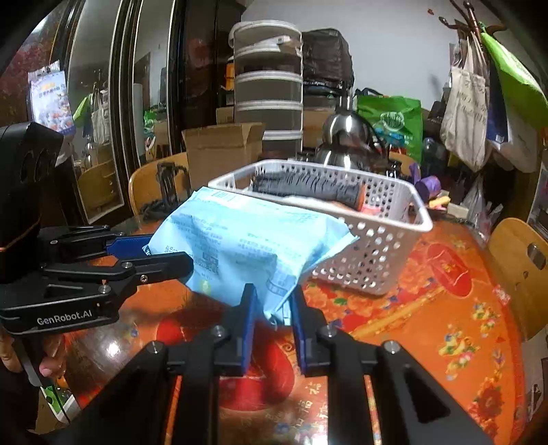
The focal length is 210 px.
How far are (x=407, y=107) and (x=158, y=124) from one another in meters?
1.801

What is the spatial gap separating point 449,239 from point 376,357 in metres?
0.508

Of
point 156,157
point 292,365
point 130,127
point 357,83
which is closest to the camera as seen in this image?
point 292,365

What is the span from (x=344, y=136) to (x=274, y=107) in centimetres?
26.3

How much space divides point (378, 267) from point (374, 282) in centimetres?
2.5

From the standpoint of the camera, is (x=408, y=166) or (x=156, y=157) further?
(x=156, y=157)

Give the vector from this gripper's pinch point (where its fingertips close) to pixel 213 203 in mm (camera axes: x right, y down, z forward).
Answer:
(-45, -61, 27)

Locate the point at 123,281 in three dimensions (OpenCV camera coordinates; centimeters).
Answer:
(-8.1, 2.5, 9.2)

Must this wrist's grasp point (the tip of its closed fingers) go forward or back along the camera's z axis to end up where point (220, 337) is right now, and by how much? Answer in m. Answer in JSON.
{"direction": "back", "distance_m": 0.058}

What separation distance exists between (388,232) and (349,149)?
1.013 ft

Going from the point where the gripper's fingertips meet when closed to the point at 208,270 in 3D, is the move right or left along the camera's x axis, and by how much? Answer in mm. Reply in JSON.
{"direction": "left", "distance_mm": 42}

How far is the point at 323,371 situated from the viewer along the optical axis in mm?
63

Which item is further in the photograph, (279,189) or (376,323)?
(279,189)

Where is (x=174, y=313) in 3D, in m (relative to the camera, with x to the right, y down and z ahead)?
(-0.128, 0.102, 0.242)

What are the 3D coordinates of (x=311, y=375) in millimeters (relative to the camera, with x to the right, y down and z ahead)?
(15, 52, 64)

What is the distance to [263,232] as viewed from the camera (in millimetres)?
124

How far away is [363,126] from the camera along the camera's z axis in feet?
1.342

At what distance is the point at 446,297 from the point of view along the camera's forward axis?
0.238 meters

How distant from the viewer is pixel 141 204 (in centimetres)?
53.9

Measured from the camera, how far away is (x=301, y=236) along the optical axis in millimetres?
121

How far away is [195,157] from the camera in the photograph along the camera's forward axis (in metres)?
0.560

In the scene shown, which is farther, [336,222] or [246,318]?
[336,222]

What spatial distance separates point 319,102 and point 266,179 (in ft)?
2.531

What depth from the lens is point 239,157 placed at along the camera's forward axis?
52.1 cm

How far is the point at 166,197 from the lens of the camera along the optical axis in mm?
437

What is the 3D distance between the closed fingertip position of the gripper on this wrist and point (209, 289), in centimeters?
4.2

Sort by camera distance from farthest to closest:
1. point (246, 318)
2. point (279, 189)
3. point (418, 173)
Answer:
point (418, 173), point (279, 189), point (246, 318)
